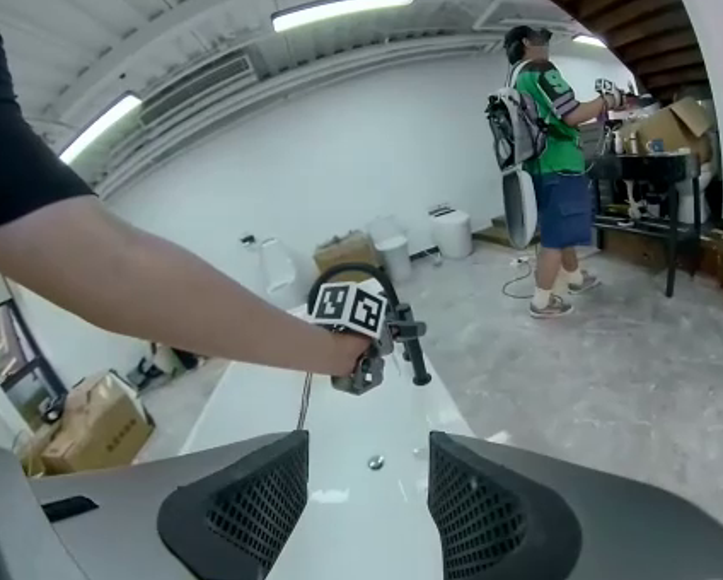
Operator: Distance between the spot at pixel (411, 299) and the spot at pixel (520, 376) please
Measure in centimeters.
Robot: Close to 139 cm.
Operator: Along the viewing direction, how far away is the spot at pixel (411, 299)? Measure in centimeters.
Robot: It's roughly 243 cm from the lens.
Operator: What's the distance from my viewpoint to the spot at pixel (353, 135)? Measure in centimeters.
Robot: 293 cm, roughly.
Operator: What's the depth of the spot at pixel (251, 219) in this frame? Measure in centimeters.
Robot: Looks like 304 cm.
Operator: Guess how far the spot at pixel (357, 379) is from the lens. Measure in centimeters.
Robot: The depth is 37 cm.
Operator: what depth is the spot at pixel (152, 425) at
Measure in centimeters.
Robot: Its depth is about 170 cm.
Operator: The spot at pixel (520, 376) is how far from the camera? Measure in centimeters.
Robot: Roughly 111 cm from the viewpoint.
